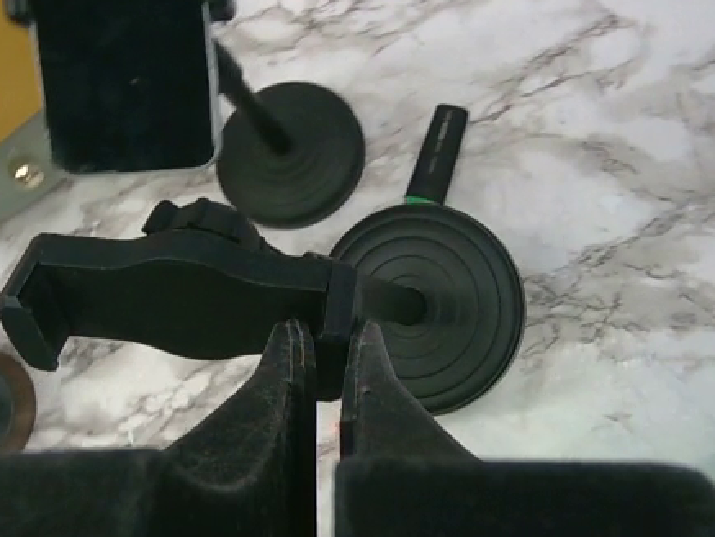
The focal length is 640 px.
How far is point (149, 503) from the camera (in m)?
0.040
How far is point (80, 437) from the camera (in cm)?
45.9
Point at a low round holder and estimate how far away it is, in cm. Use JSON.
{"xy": [429, 249], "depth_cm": 33.1}
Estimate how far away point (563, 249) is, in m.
0.416
